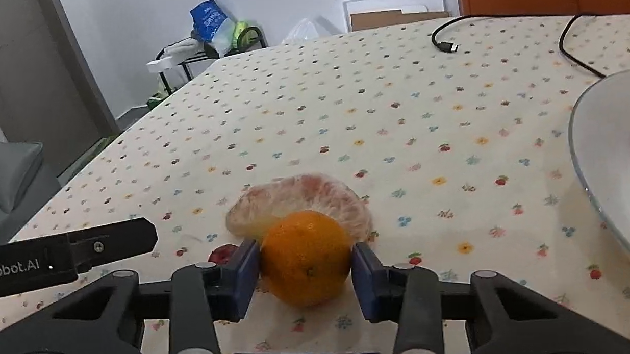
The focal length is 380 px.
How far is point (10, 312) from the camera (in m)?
0.210
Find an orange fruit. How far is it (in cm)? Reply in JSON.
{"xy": [306, 250], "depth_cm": 12.9}
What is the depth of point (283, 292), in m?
0.132
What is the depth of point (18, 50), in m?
1.892
